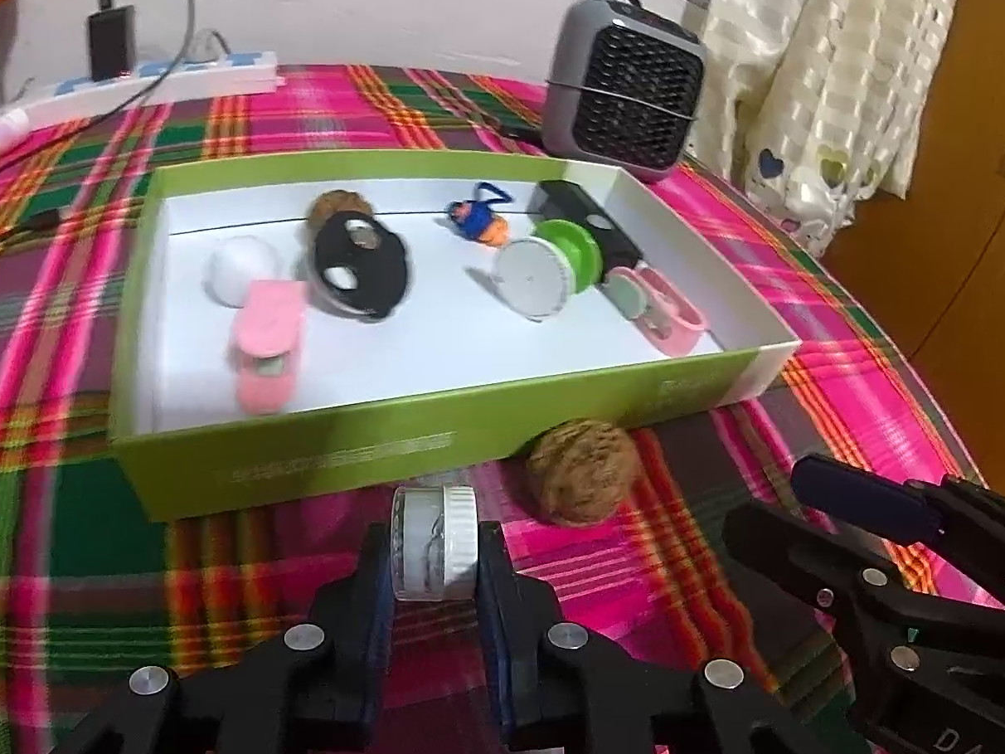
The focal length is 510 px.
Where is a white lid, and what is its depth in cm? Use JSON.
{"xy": [434, 543], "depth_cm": 10.4}
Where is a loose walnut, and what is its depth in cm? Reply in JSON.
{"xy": [582, 473], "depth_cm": 12.7}
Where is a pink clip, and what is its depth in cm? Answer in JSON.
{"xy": [267, 342], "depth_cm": 13.2}
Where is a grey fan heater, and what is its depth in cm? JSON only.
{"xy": [623, 89], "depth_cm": 27.9}
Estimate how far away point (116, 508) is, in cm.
12.0
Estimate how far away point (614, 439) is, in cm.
13.2
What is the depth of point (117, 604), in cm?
10.4
